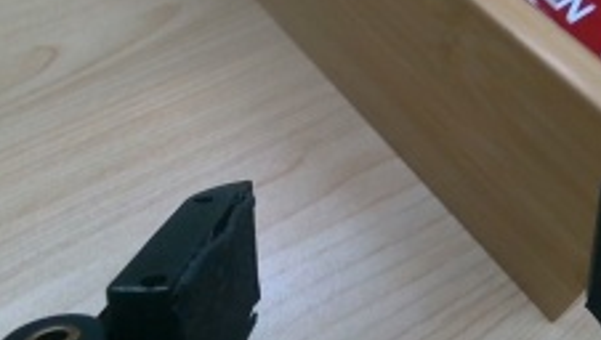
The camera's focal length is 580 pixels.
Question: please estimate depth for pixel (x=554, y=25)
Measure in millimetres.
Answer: 133

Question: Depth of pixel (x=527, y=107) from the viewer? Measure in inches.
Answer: 5.4

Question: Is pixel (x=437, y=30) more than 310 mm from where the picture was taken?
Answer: No.

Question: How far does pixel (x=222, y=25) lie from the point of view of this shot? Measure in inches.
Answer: 9.6

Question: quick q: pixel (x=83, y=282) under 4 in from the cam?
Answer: No.

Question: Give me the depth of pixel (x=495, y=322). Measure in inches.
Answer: 6.6

